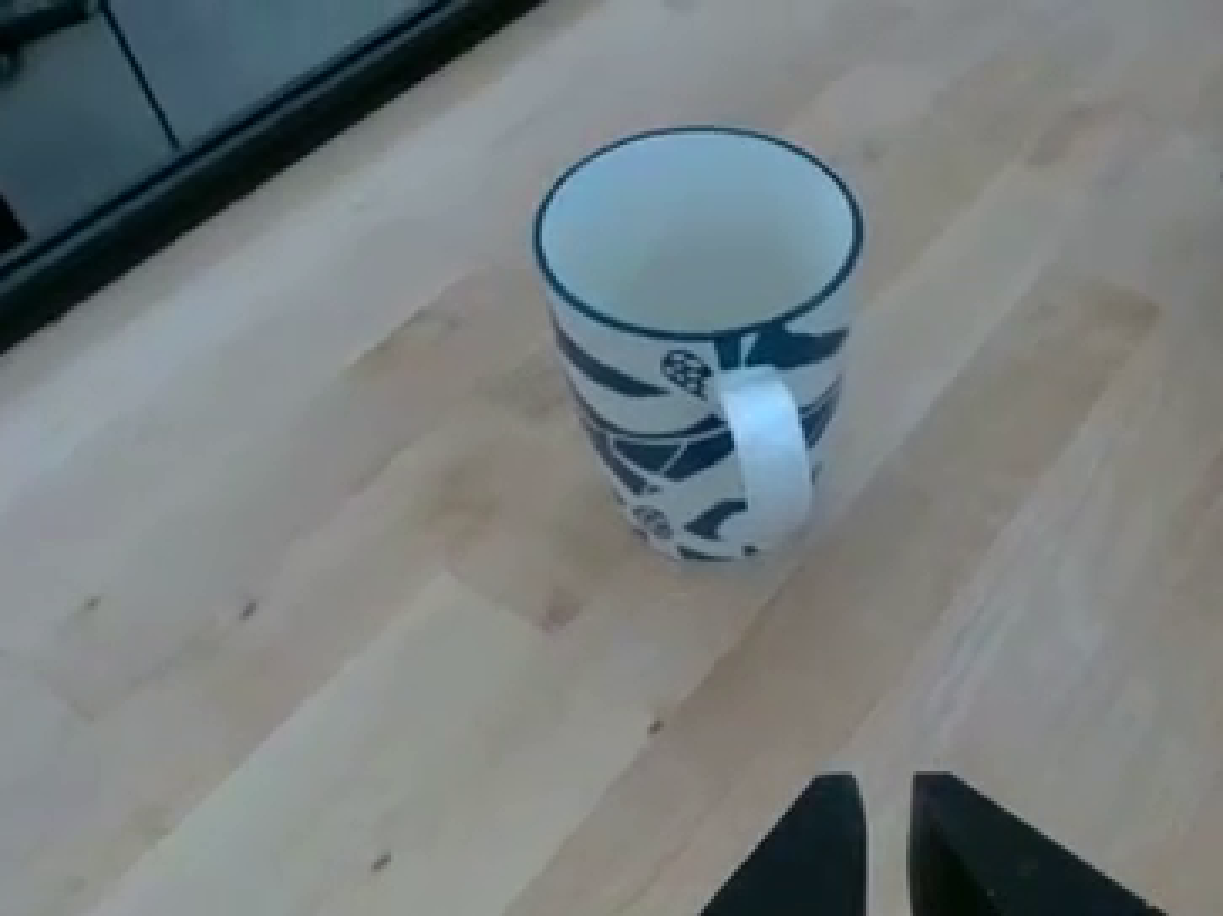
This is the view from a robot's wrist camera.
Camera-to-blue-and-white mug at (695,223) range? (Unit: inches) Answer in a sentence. The depth is 12.4 inches.
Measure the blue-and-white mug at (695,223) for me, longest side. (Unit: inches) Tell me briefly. Around 4.9 inches, longest side.
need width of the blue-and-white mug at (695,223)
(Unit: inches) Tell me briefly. Around 2.9 inches across.
